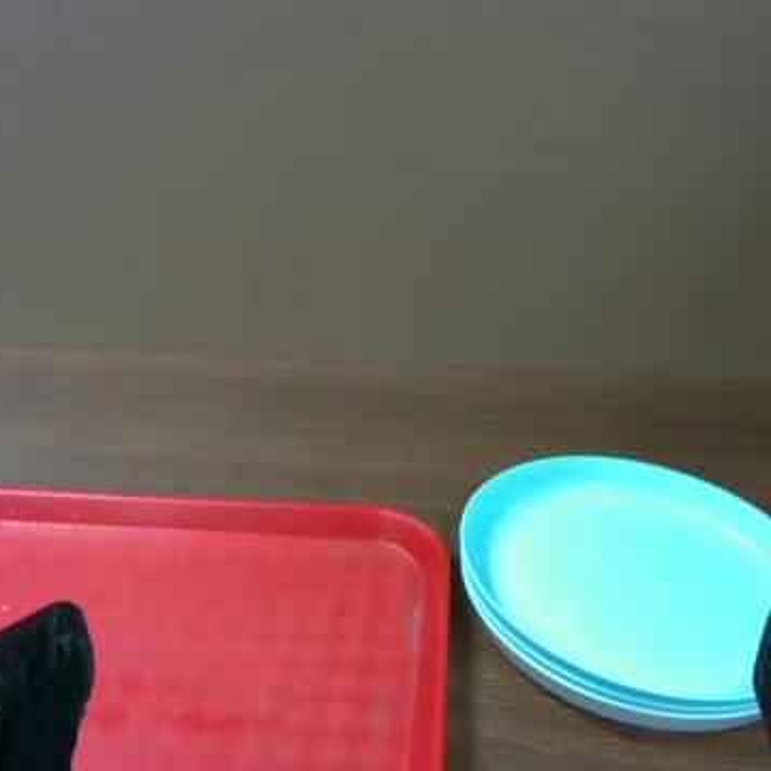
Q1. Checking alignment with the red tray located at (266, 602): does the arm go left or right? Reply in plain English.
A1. The red tray lies to the gripper's left.

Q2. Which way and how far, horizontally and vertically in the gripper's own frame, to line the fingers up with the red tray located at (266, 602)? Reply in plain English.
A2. The sideways and vertical offset from the gripper's axis to the red tray located at (266, 602) is 8.1 centimetres to the left and 17.6 centimetres down.

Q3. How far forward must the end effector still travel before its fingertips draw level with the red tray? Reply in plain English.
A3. Depth-wise, along the approach, the red tray lies in front of the fingers by 20.0 centimetres.

